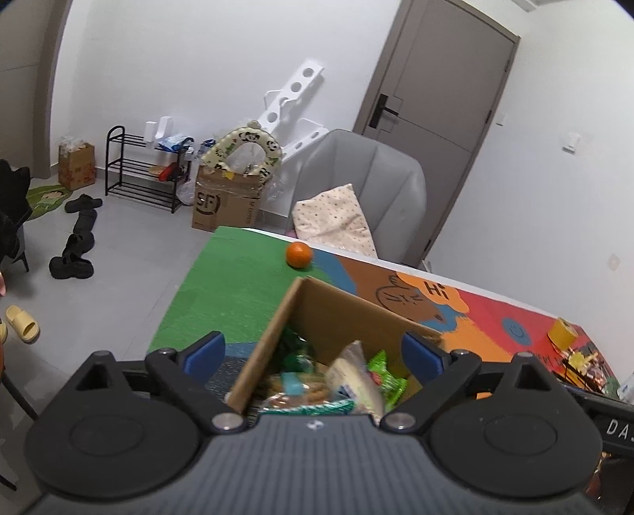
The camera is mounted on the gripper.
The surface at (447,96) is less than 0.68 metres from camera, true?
No.

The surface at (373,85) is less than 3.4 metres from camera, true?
Yes.

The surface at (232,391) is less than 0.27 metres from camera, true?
Yes.

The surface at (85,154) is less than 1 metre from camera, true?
No.

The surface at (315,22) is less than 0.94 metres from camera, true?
No.

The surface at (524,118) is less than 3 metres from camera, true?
Yes.

